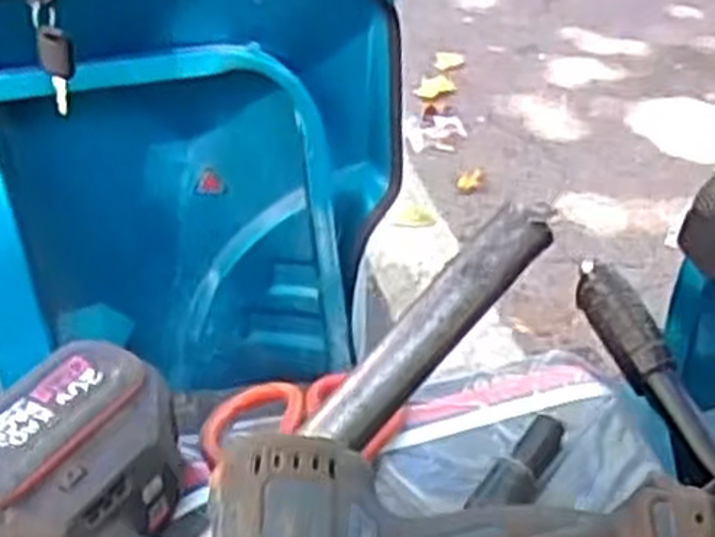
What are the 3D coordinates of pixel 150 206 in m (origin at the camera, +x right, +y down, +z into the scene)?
(-0.203, -0.059, 1.047)

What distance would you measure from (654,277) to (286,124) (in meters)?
0.91

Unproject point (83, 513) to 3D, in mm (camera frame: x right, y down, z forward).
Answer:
(-119, 106, 449)

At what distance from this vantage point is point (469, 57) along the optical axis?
2.36m

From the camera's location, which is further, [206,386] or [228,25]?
[206,386]

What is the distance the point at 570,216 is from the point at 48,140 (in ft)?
3.60

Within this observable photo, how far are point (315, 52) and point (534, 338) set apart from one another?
0.76m

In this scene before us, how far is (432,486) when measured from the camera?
1.632ft

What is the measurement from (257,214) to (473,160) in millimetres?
1021

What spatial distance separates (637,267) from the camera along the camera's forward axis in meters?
1.72

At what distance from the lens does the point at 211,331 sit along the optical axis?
113.5 cm

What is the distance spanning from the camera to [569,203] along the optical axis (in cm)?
188.7

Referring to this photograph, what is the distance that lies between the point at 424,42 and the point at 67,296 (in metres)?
1.51

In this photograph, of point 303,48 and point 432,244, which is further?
point 432,244

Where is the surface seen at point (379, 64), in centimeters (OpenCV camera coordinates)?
(2.0, -18.5, 98.9)

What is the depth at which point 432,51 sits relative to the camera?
2.40 meters

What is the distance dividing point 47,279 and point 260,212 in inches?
8.81

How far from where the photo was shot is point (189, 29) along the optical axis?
3.054 ft

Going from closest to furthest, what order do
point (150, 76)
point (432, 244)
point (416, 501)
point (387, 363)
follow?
point (387, 363) → point (416, 501) → point (150, 76) → point (432, 244)

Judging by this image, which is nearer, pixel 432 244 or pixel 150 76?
pixel 150 76

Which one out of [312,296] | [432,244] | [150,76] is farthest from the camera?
[432,244]

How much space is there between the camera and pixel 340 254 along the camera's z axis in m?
1.07

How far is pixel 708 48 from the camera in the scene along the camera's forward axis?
2355mm
